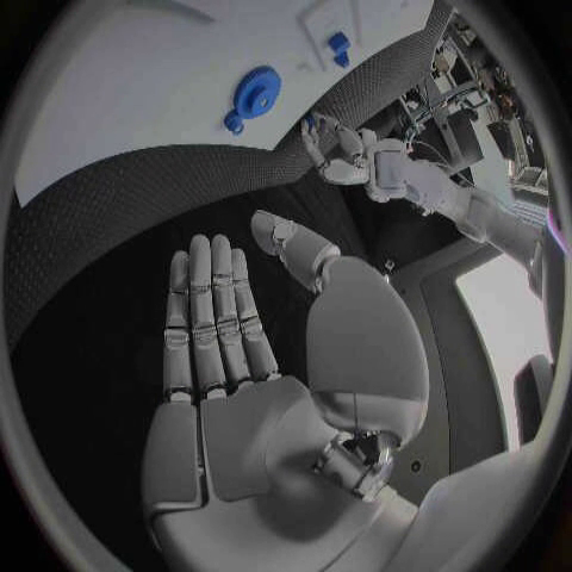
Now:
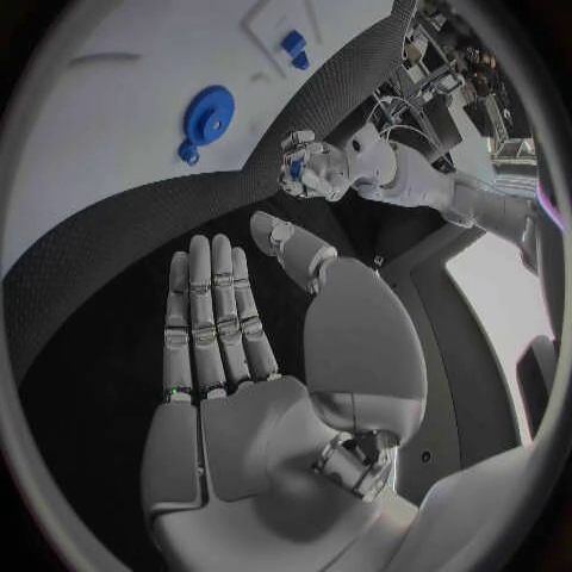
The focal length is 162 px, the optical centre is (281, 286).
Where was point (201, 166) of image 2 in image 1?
[243, 137]
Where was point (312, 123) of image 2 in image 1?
[342, 117]
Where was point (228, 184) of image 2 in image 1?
[258, 162]
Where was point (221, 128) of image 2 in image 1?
[267, 105]
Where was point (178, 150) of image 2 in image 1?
[224, 119]
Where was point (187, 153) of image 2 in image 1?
[233, 122]
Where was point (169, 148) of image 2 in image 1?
[216, 115]
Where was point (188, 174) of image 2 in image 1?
[228, 144]
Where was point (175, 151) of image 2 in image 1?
[222, 119]
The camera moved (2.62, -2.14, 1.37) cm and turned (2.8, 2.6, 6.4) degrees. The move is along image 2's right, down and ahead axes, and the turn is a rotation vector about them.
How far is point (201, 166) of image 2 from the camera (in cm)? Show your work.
Match in image 1: (243, 137)
Lens distortion: too large to triangulate
Depth ≈ 19.7 cm
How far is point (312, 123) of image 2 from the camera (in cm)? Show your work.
Match in image 1: (342, 117)
Lens distortion: too large to triangulate
Depth ≈ 34.9 cm
